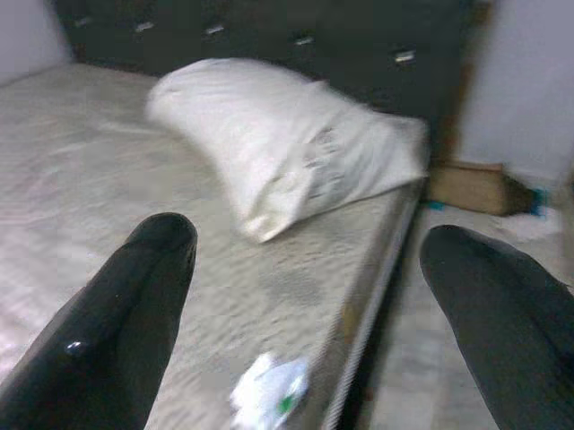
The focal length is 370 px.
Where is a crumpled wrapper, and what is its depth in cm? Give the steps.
Location: (266, 401)
Opposite edges: (232, 391), (306, 391)
Apparent size = 306 - 232 = 74 px
Physical size ≈ 8.6 cm
Depth = focal length · physical size / apparent size = 370 · 8.6 / 74 = 43.0 cm
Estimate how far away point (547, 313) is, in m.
0.063
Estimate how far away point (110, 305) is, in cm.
6.3
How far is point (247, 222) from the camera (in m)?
0.612
